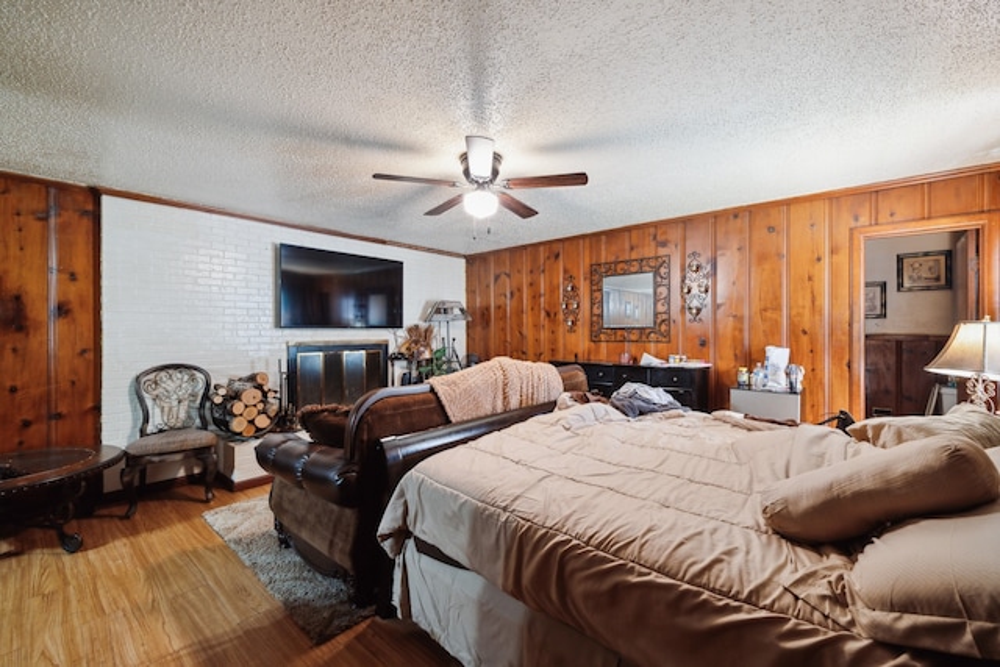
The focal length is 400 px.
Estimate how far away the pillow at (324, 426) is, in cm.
213.1
